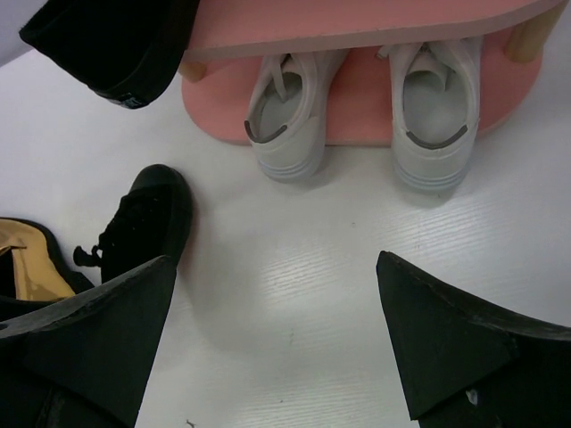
Facing the lens head-on, would the black shoe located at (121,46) be off to your right or left?
1) right
2) left
-> 1
Sweeping a sheet leftward across the whole view, which ends up covered first: the white sneaker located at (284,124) or the black shoe?
1) the white sneaker
2) the black shoe
-> 1
Calling sorted(objects, key=lambda o: o.y) on pixel coordinates with y pointing down, which is last, the white sneaker or the black shoe?
1) the white sneaker
2) the black shoe
-> 1
